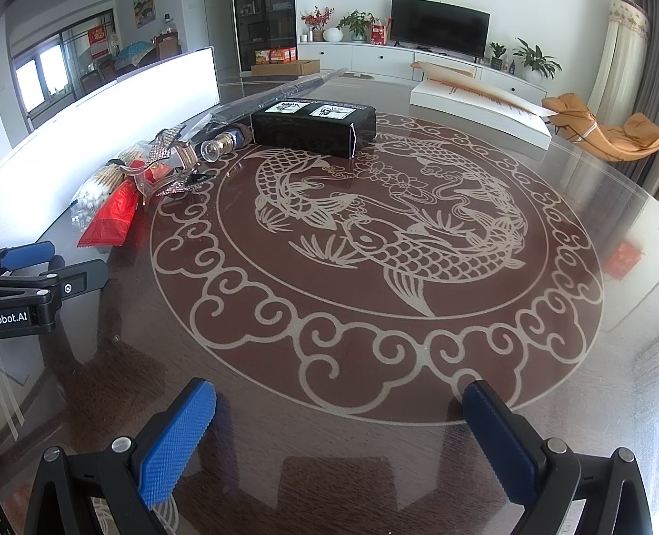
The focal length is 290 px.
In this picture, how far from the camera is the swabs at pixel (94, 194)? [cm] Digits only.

18.1

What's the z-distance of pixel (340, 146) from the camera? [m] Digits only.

0.228

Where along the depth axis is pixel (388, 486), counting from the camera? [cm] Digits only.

8.4

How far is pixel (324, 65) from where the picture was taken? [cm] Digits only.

253.6

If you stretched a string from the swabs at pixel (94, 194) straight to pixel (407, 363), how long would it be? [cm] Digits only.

25.9

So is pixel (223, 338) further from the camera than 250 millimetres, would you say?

no

